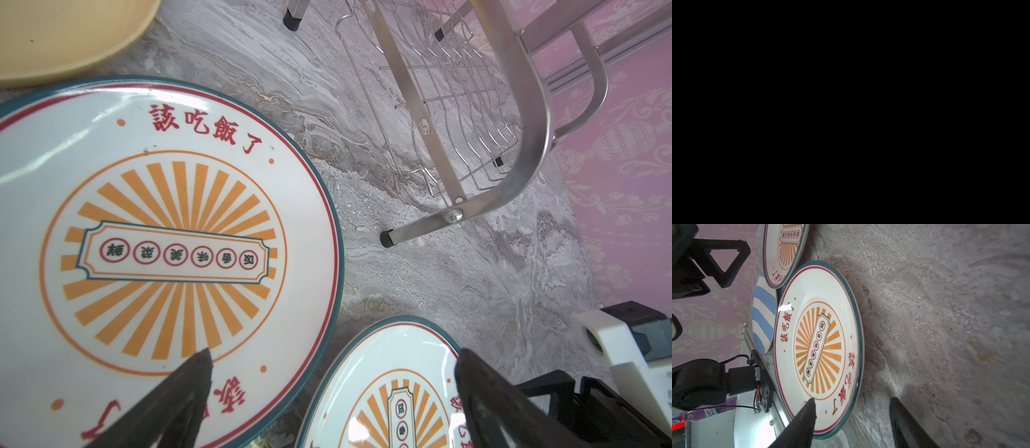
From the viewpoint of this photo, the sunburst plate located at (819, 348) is 170mm away.
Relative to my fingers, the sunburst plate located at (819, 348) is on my left.
